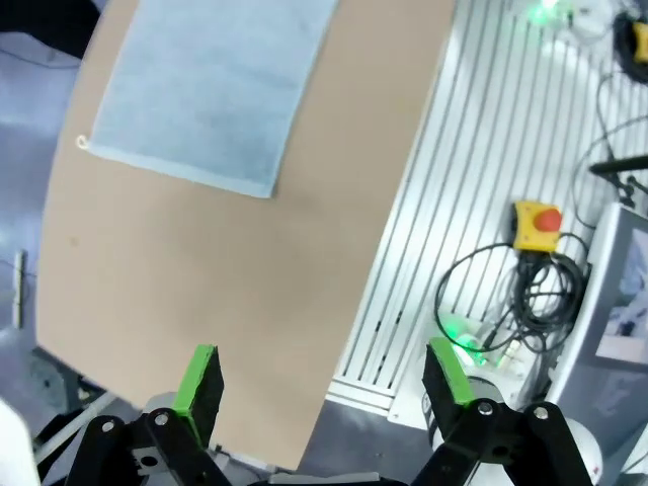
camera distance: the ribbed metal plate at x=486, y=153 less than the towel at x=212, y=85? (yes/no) No.
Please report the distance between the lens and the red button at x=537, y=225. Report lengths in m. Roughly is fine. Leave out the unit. 0.52
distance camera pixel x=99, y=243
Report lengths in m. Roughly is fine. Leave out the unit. 0.54
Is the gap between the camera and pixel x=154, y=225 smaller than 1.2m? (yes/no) Yes.
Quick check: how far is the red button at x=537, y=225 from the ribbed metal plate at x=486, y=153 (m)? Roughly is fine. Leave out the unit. 0.16
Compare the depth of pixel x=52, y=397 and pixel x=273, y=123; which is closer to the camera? pixel x=273, y=123
